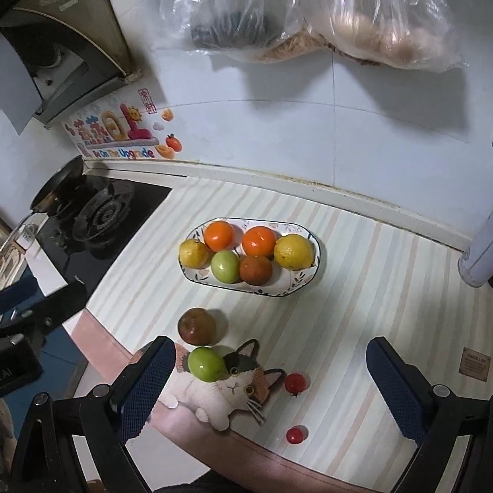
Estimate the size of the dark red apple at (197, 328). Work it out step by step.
Actual size: about 6.2 cm
Endpoints: (196, 307), (198, 346)
Size in the image = sqrt((198 - 196)^2 + (346 - 307)^2) = 39 px
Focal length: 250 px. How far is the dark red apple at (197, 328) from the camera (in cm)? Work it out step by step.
Depth = focal length * actual size / size in the image = 250 * 6.2 / 39 = 39.7 cm
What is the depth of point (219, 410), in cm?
34.2
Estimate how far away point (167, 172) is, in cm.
69.5
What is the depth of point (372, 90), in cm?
27.1
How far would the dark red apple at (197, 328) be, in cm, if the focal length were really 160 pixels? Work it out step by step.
Depth = focal length * actual size / size in the image = 160 * 6.2 / 39 = 25.4 cm
